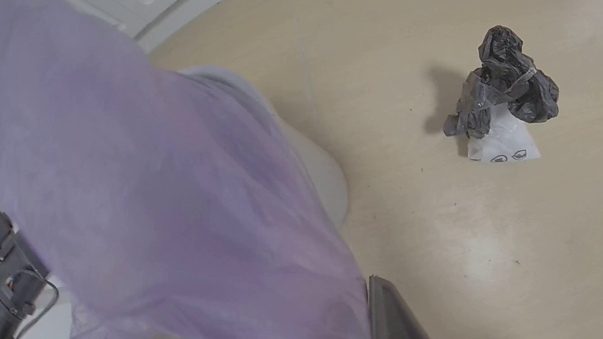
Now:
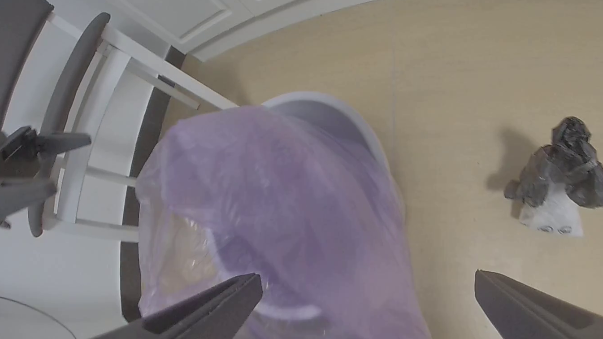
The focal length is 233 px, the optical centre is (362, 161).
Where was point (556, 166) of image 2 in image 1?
[493, 86]
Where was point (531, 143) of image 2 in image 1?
[461, 73]
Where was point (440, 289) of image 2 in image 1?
[407, 251]
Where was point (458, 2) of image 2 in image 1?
out of view
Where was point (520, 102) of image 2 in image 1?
[441, 37]
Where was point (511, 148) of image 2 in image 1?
[442, 85]
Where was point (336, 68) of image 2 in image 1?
[242, 52]
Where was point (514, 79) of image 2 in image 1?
[430, 16]
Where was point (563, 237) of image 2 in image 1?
[519, 162]
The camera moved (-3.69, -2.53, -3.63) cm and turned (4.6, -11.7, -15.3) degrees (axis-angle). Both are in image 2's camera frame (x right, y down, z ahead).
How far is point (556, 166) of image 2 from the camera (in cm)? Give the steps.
Match in image 1: (493, 86)
Lens distortion: too large to triangulate
Depth ≈ 24.6 cm
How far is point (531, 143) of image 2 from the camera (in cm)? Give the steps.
Match in image 1: (461, 73)
Lens distortion: too large to triangulate
Depth ≈ 36.1 cm
